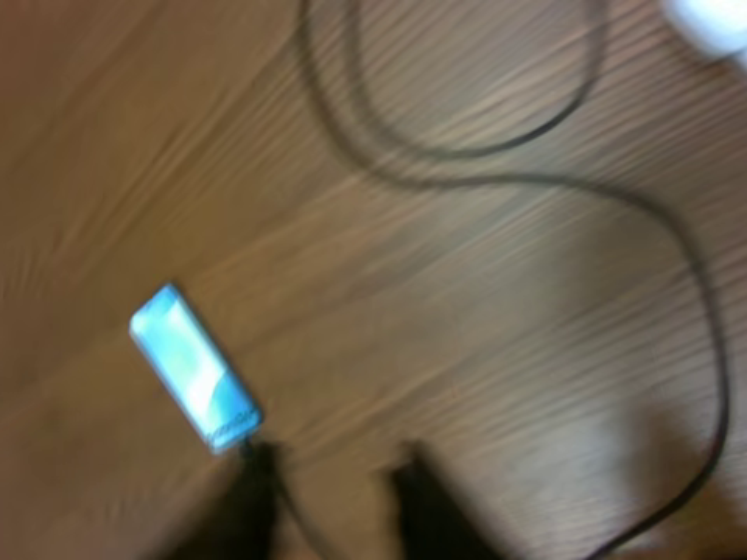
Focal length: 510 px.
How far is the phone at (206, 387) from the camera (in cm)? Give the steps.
True size ~ 16.4 cm
Endpoints: (147, 301), (242, 440)
Size in pixels = sqrt((242 - 147)**2 + (440 - 301)**2) = 168 px
Distance = focal length * true size / size in pixels = 510 * 16.4 / 168 = 49.8 cm
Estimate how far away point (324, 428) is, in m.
0.453
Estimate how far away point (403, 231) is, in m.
0.386
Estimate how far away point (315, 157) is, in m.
0.400
